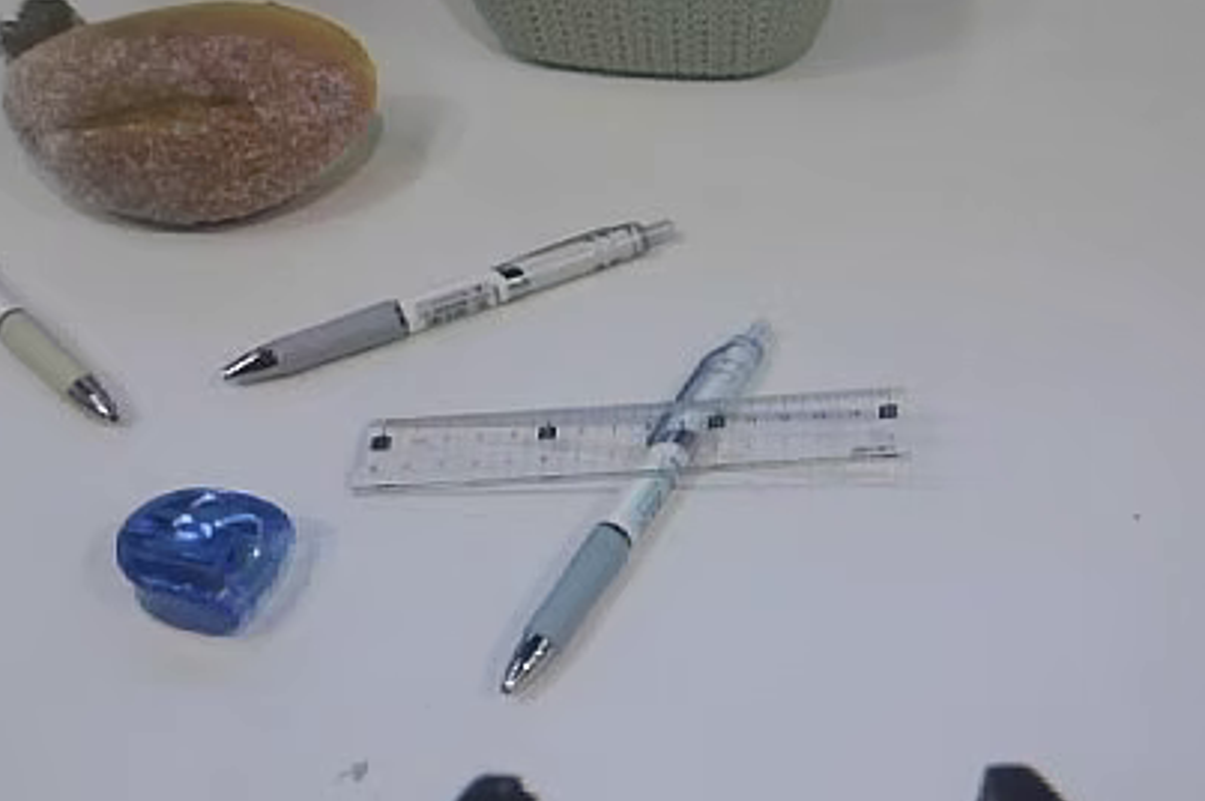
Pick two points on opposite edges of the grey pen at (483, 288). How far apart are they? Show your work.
True size ≈ 14.8 cm
Edge pixels: (226, 377), (670, 225)
Size in the image = √((670 − 226)² + (377 − 225)²) = 469 px
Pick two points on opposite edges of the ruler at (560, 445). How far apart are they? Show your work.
True size ≈ 15.9 cm
Edge pixels: (358, 457), (901, 425)
Size in the image = √((901 − 358)² + (457 − 425)²) = 544 px
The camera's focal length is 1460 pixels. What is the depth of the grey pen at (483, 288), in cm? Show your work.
Depth = focal length × true size / size in the image = 1460 × 14.8 / 469 = 46.1 cm
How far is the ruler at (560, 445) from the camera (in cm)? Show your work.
Depth = focal length × true size / size in the image = 1460 × 15.9 / 544 = 42.7 cm
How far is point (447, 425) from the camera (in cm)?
43.4
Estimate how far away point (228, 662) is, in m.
0.38
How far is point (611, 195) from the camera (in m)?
0.50
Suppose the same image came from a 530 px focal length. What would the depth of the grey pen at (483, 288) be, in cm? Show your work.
Depth = focal length × true size / size in the image = 530 × 14.8 / 469 = 16.7 cm
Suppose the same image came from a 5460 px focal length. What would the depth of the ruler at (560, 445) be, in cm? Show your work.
Depth = focal length × true size / size in the image = 5460 × 15.9 / 544 = 159.6 cm
